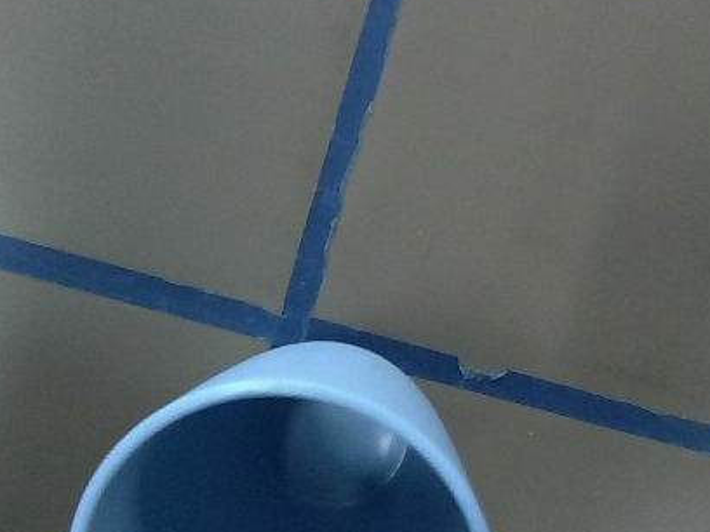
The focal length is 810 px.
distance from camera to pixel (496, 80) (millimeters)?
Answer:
Its depth is about 258 mm.
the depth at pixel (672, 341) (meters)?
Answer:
I'd say 0.267 m.
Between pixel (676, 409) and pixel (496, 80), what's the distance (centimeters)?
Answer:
About 12.5 cm.
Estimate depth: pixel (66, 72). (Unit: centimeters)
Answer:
About 24.2 cm.
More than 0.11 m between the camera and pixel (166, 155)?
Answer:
yes
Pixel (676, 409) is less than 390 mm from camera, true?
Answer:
yes
